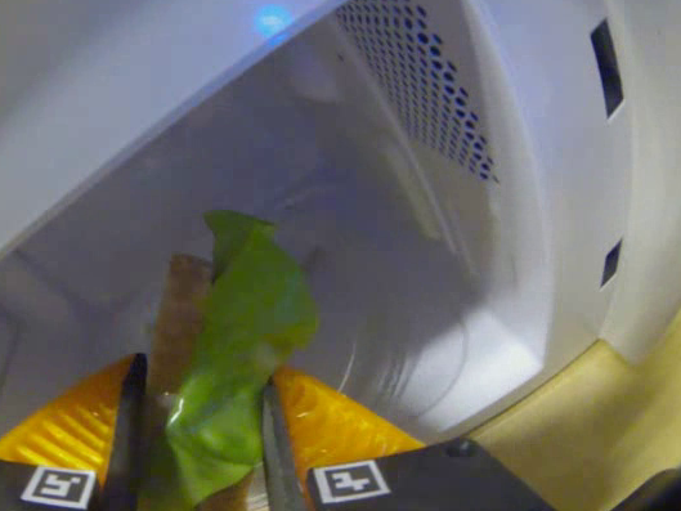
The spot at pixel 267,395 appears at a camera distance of 11.4 centimetres.
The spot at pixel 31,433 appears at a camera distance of 6.9 centimetres.
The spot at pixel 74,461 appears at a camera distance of 6.6 centimetres.
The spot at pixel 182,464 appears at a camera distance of 9.6 centimetres.
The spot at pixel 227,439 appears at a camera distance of 10.3 centimetres.
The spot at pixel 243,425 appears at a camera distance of 10.7 centimetres.
